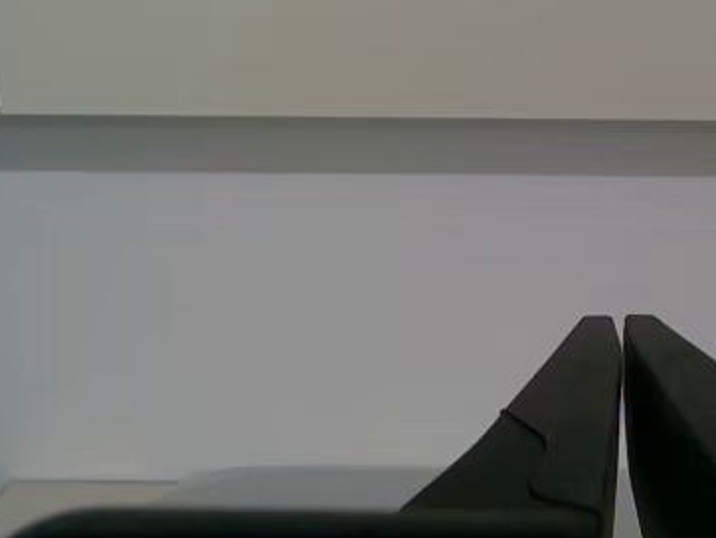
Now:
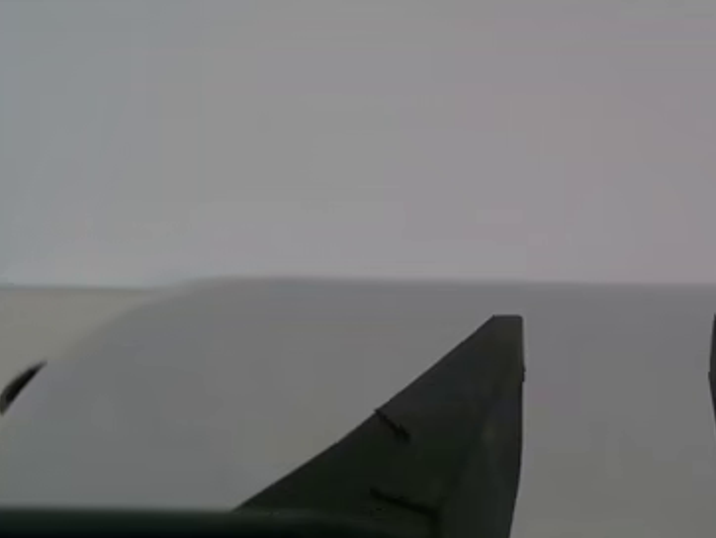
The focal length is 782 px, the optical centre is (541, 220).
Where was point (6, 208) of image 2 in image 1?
[46, 397]
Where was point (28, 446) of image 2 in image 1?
out of view
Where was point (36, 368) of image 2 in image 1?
out of view
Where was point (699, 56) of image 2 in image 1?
[714, 241]
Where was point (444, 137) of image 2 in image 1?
[471, 323]
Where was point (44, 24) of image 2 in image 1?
[103, 222]
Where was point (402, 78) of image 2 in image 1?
[432, 267]
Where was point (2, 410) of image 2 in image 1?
out of view
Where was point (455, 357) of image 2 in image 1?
on the gripper
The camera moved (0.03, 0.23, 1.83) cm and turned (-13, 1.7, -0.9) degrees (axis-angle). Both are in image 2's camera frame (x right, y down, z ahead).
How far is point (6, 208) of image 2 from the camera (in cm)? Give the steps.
In image 1: (46, 397)
Lens distortion: too large to triangulate
Depth by eye ≈ 57.2 cm
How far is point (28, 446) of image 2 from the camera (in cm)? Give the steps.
In image 1: out of view, so can't triangulate
Depth by eye ≈ 46.9 cm
